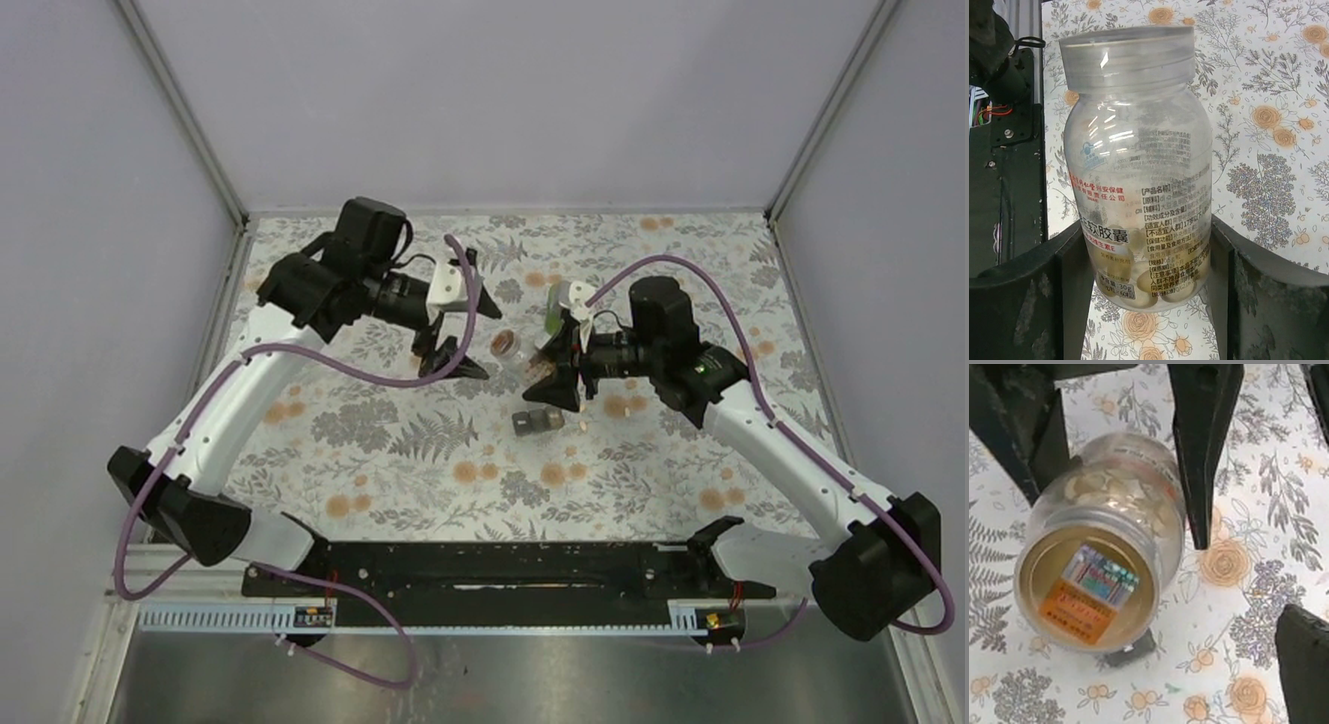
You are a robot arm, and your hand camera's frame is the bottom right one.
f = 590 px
Let me know the depth of the spot at pixel [1158, 662]. Tell me briefly.
46.0 cm or so.
i need the depth for the spot at pixel [1266, 616]
Answer in a sentence.
It's about 46.2 cm away.
Looking at this photo, what's the depth of the spot at pixel [1039, 468]? Tell me briefly.
About 22.1 cm.
How far into the scene is the spot at pixel [1096, 396], counting from the camera? Tell me briefly.
Roughly 53.9 cm from the viewpoint.
Depth reading at the spot at pixel [1190, 596]? Answer in a sentence.
It's 47.3 cm away.
How far is the spot at pixel [1128, 718] from me, looking through this camera? Tell me briefly.
Approximately 44.9 cm.
How far does the camera sit from the spot at pixel [1107, 558]? Answer in a sentence.
It's roughly 15.1 cm from the lens.
Any idea how far the spot at pixel [1190, 596] is from the spot at pixel [1266, 616]? Answer in a sentence.
I'd say 6.2 cm.
